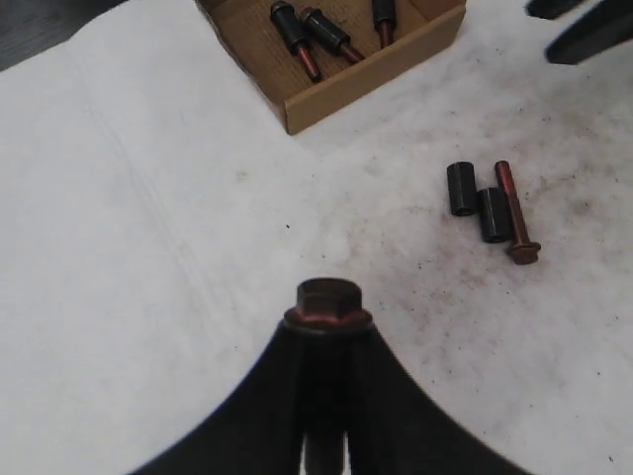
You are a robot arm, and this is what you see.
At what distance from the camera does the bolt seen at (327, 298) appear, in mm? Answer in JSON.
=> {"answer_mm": 104}
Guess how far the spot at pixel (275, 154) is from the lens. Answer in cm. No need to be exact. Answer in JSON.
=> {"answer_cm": 36}
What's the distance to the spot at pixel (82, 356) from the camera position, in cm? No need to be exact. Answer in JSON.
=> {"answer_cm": 31}
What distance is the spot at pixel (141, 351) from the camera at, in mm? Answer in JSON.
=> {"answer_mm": 308}
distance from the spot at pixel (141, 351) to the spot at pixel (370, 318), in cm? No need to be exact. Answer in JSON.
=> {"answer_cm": 24}
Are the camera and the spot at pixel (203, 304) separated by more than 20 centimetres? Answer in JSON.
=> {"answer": true}
